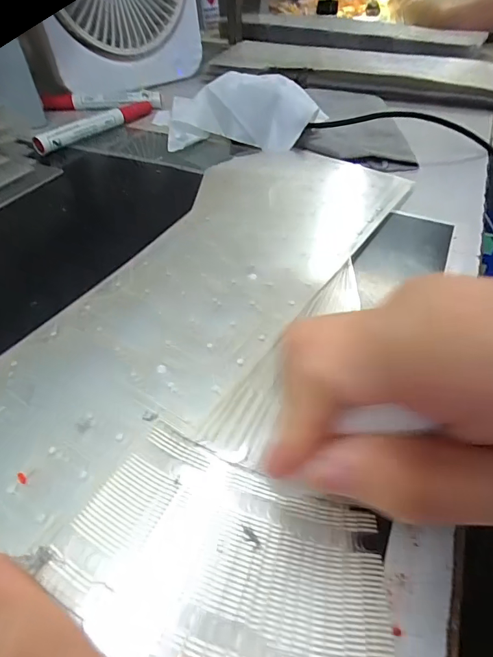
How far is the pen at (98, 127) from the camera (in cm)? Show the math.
Edges: (34, 148), (150, 103)
True span across the line of sight ≈ 12.5 cm
Apparent span = sqrt((150 - 34)^2 + (148 - 103)^2) = 124 px
Focal length ≈ 400 px
Distance = focal length * true span / apparent span = 400 * 12.5 / 124 = 40.3 cm
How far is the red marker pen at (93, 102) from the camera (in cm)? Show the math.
Edges: (41, 101), (161, 98)
True span across the line of sight ≈ 13.2 cm
Apparent span = sqrt((161 - 41)^2 + (101 - 98)^2) = 120 px
Distance = focal length * true span / apparent span = 400 * 13.2 / 120 = 44.0 cm
